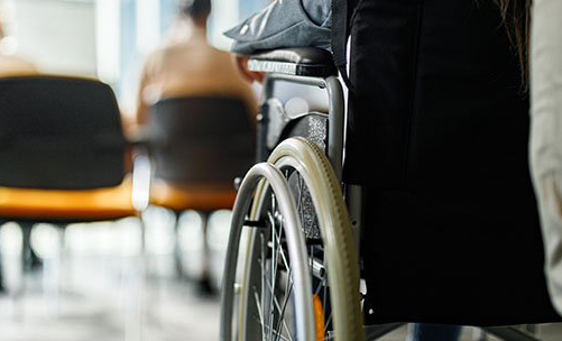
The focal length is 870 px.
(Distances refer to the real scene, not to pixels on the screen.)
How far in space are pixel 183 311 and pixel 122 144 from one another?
78cm

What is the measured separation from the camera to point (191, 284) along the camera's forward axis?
3883mm

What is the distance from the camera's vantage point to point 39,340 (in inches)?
111

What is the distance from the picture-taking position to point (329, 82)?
3.68ft

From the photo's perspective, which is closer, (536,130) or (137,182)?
(536,130)

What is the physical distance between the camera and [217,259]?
15.1 feet

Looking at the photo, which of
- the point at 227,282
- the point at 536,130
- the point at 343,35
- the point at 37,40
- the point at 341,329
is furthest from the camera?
the point at 37,40

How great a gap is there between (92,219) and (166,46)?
4.04 feet

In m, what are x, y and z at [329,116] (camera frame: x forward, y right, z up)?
(1.12, 0.06, 0.07)

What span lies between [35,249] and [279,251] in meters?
3.60

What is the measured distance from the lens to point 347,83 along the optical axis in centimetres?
111

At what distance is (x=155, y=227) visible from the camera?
20.1 feet

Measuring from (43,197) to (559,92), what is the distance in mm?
2424

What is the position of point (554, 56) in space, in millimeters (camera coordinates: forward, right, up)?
(748, 238, 99)

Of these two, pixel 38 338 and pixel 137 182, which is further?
pixel 137 182

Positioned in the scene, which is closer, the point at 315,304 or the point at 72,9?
the point at 315,304

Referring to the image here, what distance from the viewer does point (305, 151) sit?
1.04 m

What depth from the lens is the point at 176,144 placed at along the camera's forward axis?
320 centimetres

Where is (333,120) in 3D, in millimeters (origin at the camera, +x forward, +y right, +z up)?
(1094, 67, 63)

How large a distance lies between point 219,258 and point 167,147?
1560mm

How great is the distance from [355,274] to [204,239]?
2.68 metres

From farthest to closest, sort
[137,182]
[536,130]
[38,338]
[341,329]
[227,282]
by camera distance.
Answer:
[137,182]
[38,338]
[227,282]
[341,329]
[536,130]

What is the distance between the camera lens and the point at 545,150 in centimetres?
76
